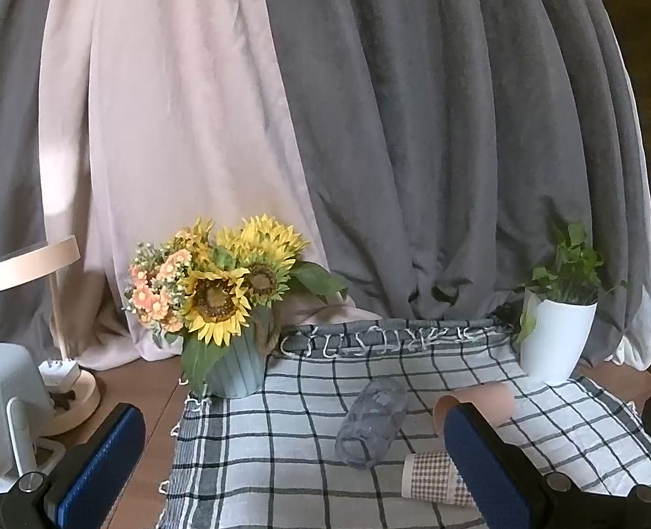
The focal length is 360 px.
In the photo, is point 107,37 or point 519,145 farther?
point 519,145

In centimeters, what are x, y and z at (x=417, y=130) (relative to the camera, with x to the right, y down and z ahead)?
(16.0, -23.2, 58.0)

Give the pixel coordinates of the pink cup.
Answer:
[480,402]

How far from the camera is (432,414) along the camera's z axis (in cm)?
49.0

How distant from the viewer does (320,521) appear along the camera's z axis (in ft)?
1.033

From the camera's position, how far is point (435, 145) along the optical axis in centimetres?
60.3

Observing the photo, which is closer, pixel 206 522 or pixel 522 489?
pixel 522 489

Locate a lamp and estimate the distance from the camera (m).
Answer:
(63,399), 0.447 m

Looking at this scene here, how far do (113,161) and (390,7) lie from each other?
21.21 inches

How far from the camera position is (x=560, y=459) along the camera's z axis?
36.2 cm

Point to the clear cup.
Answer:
[373, 421]

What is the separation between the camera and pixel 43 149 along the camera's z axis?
0.508m

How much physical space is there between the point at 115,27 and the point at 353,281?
2.230ft

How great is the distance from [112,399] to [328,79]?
67.2 cm

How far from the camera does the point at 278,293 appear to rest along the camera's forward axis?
454mm

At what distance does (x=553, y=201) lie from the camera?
0.587 metres

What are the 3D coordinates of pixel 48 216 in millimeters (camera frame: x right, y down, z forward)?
(-529, -110, 546)

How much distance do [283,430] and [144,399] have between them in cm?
26.5

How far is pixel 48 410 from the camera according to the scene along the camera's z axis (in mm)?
345

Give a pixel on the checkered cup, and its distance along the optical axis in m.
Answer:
(434, 485), 0.316 m

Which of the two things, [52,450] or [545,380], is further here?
[545,380]
